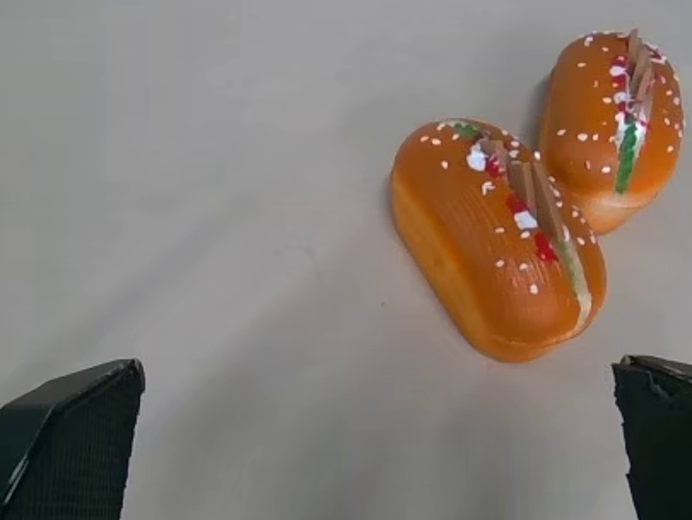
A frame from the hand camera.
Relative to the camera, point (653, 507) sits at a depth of 3.4 in.
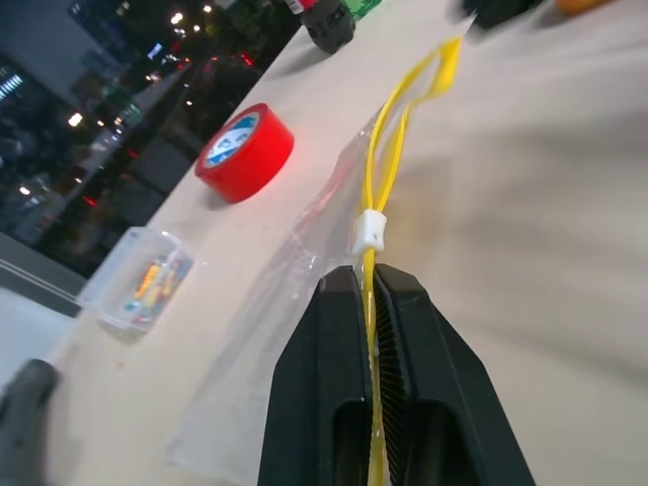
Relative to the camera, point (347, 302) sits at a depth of 3.0 in.
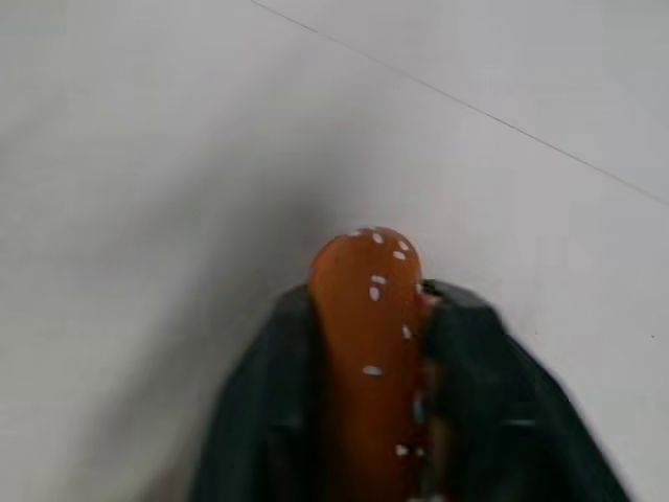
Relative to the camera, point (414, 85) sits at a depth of 6.5 in.
